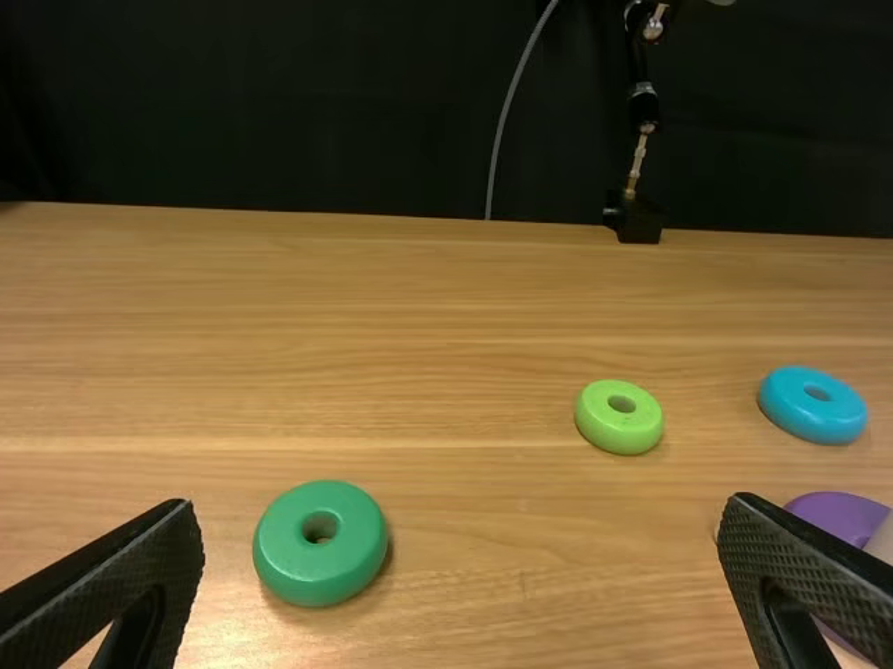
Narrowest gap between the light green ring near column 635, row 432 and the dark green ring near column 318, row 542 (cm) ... 13
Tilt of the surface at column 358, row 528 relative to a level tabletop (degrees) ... 2
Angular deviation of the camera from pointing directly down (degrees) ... 57
